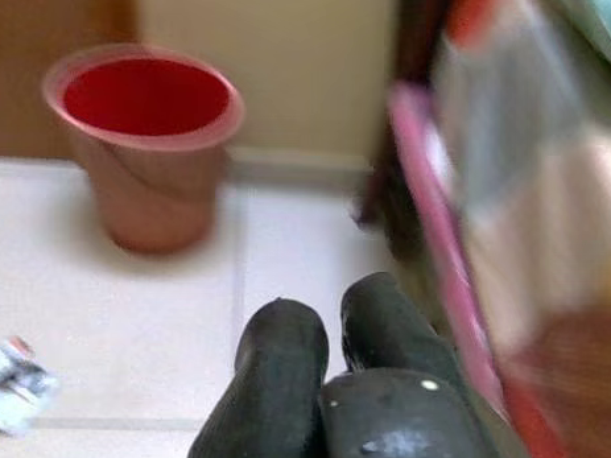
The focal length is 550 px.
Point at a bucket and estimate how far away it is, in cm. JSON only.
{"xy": [160, 177], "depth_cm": 85.2}
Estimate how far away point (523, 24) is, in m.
0.596
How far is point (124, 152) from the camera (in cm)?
81.3
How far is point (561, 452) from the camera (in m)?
0.473
